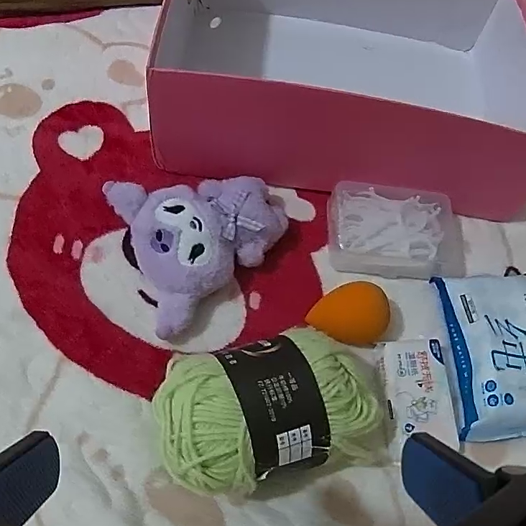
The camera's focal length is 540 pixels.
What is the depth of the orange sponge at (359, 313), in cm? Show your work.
Real size ≈ 4.8 cm
Edge pixels: (322, 295), (389, 329)
Apparent size = √((389 - 322)² + (329 - 295)²) = 75 px
Depth = focal length · real size / apparent size = 540 · 4.8 / 75 = 34.6 cm
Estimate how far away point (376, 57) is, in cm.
45.0
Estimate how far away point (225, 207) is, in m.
0.347
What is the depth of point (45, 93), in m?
0.416
